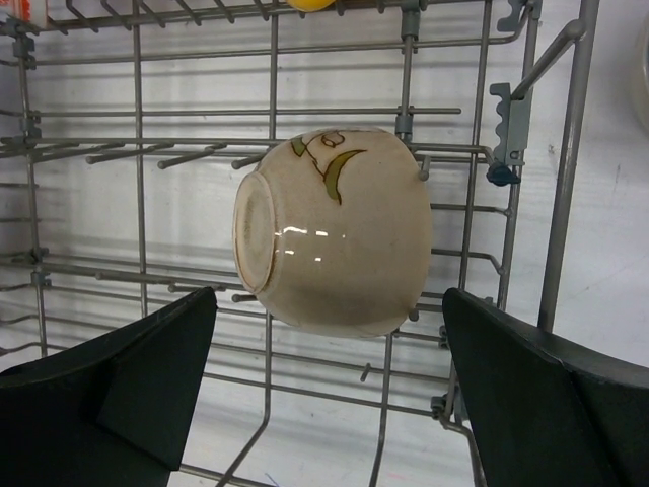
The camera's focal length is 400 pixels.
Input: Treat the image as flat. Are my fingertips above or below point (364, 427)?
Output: above
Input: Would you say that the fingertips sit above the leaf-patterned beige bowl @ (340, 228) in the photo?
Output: no
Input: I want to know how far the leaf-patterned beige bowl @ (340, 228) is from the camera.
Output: 169 mm
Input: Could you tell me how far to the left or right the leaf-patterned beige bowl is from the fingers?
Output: 5 mm to the right
